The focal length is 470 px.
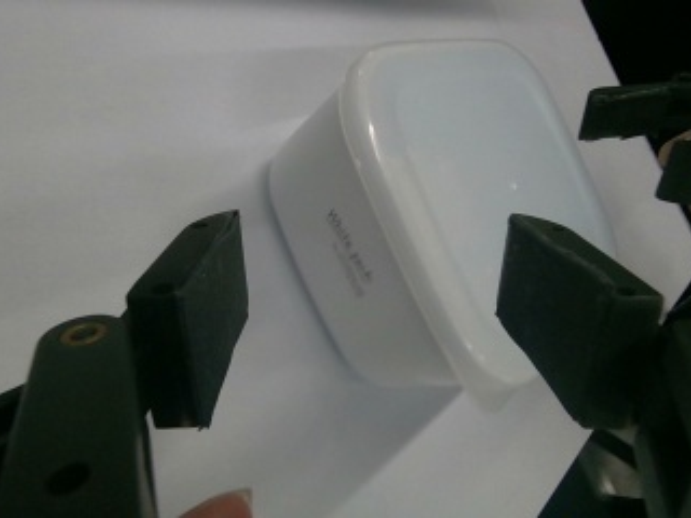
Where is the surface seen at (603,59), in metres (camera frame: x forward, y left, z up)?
(0.483, -0.267, 0.207)

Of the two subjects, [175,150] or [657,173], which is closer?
[175,150]

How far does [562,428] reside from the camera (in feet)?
0.84

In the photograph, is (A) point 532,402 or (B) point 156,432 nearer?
(B) point 156,432

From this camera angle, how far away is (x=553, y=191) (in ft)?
0.60

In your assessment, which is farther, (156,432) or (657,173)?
(657,173)

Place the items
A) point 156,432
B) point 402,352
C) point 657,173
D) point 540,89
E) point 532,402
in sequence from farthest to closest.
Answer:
point 657,173 > point 532,402 > point 540,89 > point 402,352 > point 156,432

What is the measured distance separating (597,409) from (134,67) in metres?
0.17

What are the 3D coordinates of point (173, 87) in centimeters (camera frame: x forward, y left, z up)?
(17.0, 6.2, 6.2)

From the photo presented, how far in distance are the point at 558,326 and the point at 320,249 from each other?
0.09 m

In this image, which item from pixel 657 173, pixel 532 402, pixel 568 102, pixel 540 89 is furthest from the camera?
pixel 657 173

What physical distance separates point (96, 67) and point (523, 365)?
165 millimetres

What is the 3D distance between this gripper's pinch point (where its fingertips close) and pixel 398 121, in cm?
4.8

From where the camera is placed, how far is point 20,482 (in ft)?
0.15

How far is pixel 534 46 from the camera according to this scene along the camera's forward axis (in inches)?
14.93

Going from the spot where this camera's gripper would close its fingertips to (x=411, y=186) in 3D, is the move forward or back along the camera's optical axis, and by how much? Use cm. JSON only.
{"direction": "forward", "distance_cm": 2.6}

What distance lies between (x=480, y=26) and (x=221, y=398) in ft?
1.01

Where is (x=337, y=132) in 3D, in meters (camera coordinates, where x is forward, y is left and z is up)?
(0.139, 0.002, 0.038)

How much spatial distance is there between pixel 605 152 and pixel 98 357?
0.45 meters

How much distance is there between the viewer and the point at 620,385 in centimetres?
7.7

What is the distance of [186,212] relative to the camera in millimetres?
159

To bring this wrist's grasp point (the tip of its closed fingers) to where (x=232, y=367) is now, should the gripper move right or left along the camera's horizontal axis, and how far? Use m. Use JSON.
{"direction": "left", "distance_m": 0.041}

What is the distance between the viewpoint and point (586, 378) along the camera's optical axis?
3.04 inches

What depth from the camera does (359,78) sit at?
0.13m

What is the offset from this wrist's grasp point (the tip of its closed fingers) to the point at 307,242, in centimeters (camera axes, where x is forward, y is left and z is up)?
(6.0, 1.8, 0.1)

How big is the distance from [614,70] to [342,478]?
55.9 cm

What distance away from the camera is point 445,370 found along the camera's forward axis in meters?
0.14
